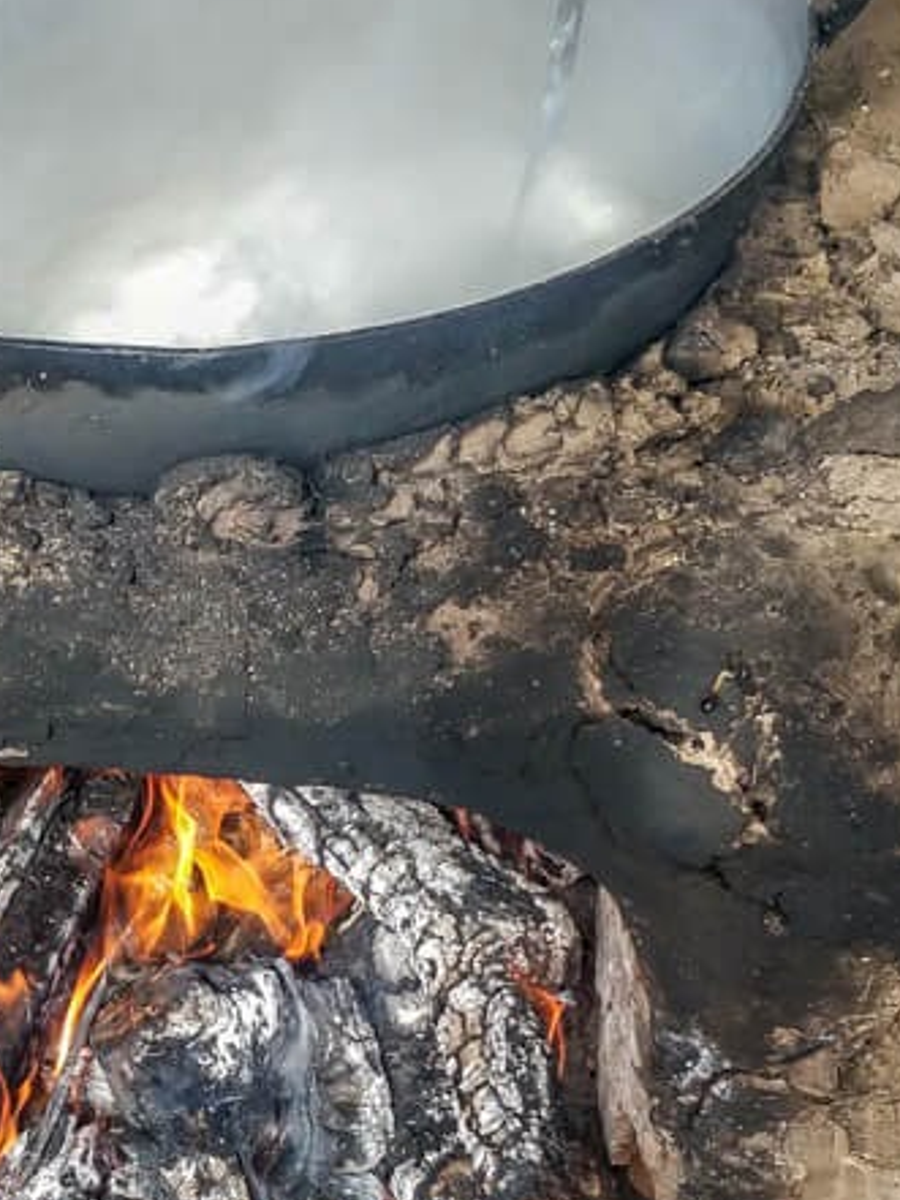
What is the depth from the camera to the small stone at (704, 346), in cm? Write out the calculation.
Edge pixels: (745, 322), (685, 383)
Actual size across the line of sight ≈ 8.8 cm
Apparent size = √((745 − 685)² + (383 − 322)²) = 86 px
Focal length ≈ 2120 px
Distance = focal length × actual size ÷ apparent size = 2120 × 8.8 ÷ 86 = 216.9 cm
